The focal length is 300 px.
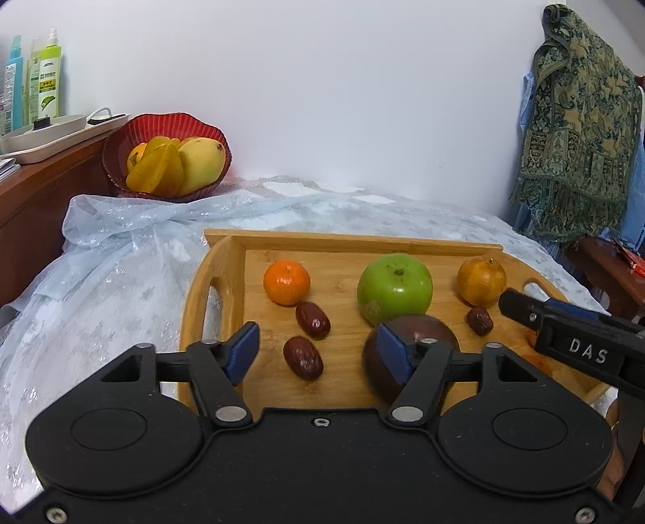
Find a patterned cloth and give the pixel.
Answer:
(581, 136)

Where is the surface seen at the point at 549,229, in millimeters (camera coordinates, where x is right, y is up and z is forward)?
(580, 62, 599)

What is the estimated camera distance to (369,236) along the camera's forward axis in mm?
333

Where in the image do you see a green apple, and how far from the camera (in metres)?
(394, 287), 0.210 metres

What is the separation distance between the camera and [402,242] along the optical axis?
336 mm

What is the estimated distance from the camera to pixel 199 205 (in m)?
0.352

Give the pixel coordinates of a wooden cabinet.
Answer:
(36,193)

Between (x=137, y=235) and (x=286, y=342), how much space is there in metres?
0.221

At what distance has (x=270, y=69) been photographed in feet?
1.657

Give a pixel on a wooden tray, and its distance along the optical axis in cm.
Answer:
(226, 258), 25.3 cm

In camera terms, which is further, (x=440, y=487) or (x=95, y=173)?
(x=95, y=173)

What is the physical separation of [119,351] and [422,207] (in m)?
0.542

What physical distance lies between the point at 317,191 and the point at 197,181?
9.16 inches

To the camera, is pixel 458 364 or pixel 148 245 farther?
pixel 148 245

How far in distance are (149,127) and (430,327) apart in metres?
0.545

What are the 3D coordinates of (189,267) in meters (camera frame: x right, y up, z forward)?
(-0.128, -0.012, 0.275)

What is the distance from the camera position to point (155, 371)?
7.4cm

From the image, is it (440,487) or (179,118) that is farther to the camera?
(179,118)

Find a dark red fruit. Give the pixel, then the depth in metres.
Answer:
(427,330), 0.172 metres

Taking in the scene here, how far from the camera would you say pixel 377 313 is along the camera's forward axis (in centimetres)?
21.3

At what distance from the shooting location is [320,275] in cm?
28.5

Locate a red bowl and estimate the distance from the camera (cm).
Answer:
(120, 148), 39.4 cm

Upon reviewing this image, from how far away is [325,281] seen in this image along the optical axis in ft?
0.913
